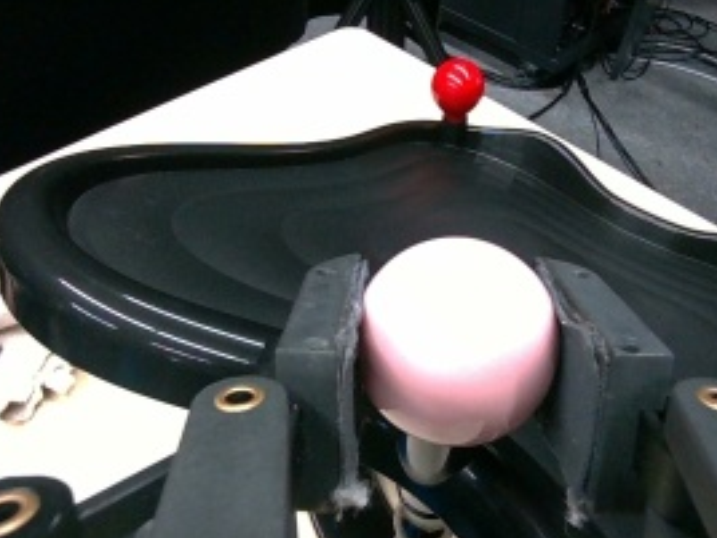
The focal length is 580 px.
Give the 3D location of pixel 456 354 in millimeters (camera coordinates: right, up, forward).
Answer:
(14, -12, 80)

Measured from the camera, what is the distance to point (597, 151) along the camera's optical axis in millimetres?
1480

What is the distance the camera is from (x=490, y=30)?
166.0 centimetres

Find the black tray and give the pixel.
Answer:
(234,242)

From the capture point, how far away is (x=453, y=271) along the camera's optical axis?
89 mm

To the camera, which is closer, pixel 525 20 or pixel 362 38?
pixel 362 38

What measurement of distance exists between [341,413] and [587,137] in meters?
1.612

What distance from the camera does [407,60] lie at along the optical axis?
61.0 cm

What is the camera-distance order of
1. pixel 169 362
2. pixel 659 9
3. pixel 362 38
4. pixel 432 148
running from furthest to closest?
pixel 659 9
pixel 362 38
pixel 432 148
pixel 169 362

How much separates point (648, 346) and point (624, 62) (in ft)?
5.545

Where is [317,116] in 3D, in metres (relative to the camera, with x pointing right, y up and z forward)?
(-0.038, 0.143, 0.548)

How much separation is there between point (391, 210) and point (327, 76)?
0.379 metres

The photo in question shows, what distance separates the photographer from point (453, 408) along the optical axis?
8.1 cm

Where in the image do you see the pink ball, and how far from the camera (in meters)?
(456, 338), 0.081 meters

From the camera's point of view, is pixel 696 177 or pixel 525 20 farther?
pixel 525 20

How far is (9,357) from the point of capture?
0.384 m

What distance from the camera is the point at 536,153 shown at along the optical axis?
1.100 feet

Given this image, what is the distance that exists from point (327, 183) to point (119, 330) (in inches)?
6.58

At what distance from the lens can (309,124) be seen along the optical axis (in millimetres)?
540
